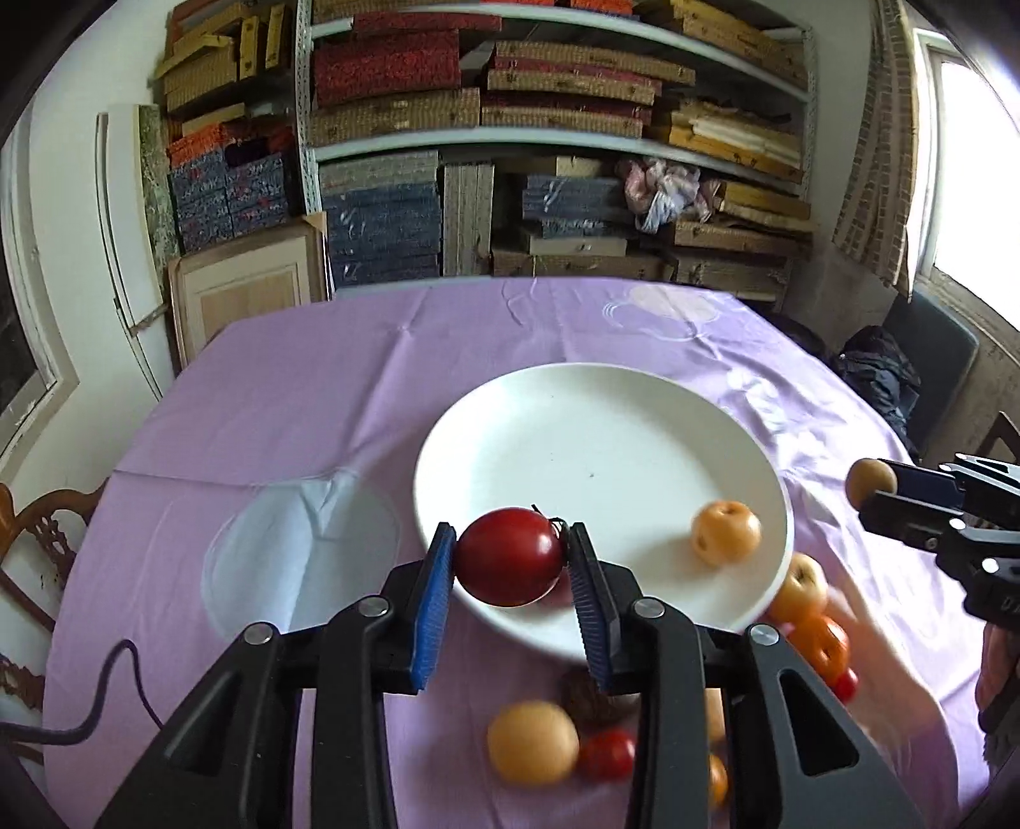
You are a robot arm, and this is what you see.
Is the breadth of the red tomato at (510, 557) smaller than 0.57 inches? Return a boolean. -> false
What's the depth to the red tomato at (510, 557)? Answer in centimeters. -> 11
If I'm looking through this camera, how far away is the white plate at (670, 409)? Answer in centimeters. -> 32
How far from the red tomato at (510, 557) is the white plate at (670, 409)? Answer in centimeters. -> 26
